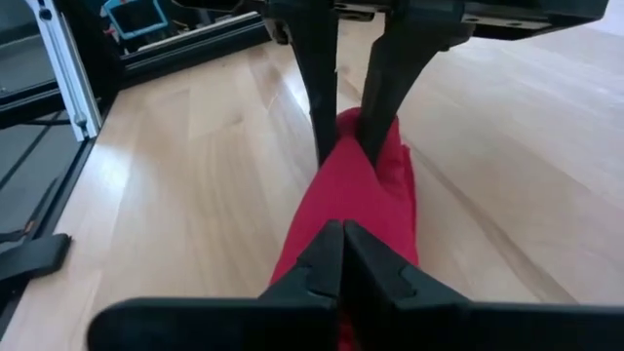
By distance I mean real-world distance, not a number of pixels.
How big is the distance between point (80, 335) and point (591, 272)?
8.52 inches

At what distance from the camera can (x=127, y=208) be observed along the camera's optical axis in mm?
204

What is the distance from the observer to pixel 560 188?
14.6cm

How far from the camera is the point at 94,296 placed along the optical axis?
0.157m

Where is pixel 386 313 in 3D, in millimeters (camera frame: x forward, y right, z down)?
(61, 14, 26)

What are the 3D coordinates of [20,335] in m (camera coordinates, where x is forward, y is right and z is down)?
(0.150, -0.139, 0.076)

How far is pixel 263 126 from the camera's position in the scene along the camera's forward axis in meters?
0.239

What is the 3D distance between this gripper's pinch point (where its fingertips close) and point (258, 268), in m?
0.059

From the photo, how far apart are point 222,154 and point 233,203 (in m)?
0.053

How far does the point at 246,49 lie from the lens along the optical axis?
1.243 feet

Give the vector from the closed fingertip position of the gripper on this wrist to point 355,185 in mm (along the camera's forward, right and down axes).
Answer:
(21, 7, -15)

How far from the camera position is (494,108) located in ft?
0.662

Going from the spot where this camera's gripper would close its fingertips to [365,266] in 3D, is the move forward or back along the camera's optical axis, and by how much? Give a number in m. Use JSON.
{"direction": "back", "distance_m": 0.035}

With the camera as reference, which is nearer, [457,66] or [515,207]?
[515,207]

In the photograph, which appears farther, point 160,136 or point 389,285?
point 160,136

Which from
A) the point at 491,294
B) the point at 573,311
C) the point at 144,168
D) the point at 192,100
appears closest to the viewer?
the point at 573,311

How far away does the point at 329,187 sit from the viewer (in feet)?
0.428

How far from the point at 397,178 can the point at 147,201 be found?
0.516 feet

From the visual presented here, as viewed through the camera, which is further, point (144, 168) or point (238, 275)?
point (144, 168)

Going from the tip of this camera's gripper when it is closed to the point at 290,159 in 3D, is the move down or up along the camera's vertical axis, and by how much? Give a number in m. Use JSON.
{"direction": "up", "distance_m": 0.029}

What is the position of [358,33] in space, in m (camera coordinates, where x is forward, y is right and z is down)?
(0.343, 0.049, -0.155)

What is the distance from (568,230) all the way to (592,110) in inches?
3.58

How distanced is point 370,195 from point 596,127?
0.456 feet

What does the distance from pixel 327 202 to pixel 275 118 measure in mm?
135

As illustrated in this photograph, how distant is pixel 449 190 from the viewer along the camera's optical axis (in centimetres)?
16.3

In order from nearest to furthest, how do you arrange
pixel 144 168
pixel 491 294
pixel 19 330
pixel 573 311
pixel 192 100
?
1. pixel 573 311
2. pixel 491 294
3. pixel 19 330
4. pixel 144 168
5. pixel 192 100

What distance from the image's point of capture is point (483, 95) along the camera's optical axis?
8.48 inches
